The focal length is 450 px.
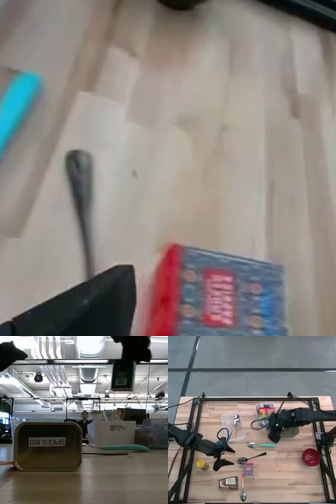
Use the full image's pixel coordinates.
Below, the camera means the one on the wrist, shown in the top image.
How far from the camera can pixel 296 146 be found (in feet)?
1.468

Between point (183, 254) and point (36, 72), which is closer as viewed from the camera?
point (183, 254)

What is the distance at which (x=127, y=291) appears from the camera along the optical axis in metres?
0.102

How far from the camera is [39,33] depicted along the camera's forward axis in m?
0.444

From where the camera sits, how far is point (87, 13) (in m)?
0.485

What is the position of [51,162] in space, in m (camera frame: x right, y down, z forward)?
(-0.085, -0.004, 0.356)

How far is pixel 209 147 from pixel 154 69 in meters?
0.106

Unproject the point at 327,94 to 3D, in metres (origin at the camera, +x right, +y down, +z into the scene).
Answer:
(0.193, -0.090, 0.526)

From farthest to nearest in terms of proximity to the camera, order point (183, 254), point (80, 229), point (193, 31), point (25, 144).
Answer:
point (193, 31) → point (25, 144) → point (80, 229) → point (183, 254)

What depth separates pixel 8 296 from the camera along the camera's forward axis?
284mm

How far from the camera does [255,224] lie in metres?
0.368

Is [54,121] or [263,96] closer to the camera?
[54,121]

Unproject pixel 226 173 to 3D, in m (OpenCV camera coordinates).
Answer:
(0.053, 0.006, 0.396)

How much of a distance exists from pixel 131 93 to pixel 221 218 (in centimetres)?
14.8

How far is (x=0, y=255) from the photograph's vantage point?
29.9cm

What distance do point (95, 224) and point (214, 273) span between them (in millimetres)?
98

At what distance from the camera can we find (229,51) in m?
0.520

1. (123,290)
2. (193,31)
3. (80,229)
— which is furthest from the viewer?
(193,31)

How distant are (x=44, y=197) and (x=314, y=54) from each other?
40.6 centimetres

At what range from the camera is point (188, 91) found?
0.453 m

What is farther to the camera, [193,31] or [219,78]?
[193,31]

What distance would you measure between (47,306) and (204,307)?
19.1cm

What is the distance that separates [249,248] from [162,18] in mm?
295
